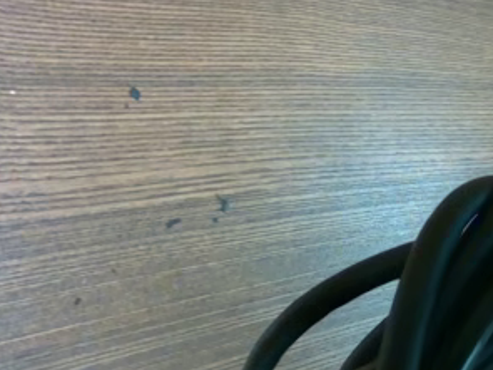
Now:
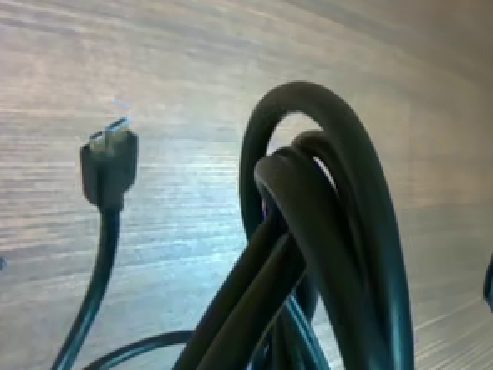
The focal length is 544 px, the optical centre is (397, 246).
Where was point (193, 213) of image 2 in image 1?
[388, 160]
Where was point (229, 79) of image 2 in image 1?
[419, 22]
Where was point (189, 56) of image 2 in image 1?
[381, 0]
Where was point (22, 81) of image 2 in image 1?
[235, 35]
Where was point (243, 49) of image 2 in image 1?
out of view
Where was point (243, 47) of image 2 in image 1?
out of view
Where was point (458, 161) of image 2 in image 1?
out of view
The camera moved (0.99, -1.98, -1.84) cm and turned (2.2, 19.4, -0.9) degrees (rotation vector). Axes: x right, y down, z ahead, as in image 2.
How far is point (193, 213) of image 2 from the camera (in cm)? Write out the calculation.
Match in image 1: (388, 160)
Lens distortion: small
Corrected for the turn = (388, 160) rotated by (-2.2, -19.4, 0.9) degrees = (197, 175)
Parallax in y = 175 - 213 = -38 px
Pixels from centre = 175 - 246 = -71 px
Depth = (focal length · move down - pixels from centre · move ahead) / parallax = (544 · (-1.98) - (-71) · (-1.84)) / (-38) = (-1077.12 - 130.64) / (-38) = -1207.76 / (-38) = 31.8 cm
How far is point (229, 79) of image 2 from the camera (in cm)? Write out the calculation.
Match in image 1: (419, 22)
Lens distortion: small
Corrected for the turn = (419, 22) rotated by (-2.2, -19.4, 0.9) degrees = (234, 36)
Parallax in y = 36 - 79 = -43 px
Pixels from centre = 36 - 246 = -210 px
Depth = (focal length · move down - pixels from centre · move ahead) / parallax = (544 · (-1.98) - (-210) · (-1.84)) / (-43) = (-1077.12 - 386.4) / (-43) = -1463.52 / (-43) = 34.0 cm
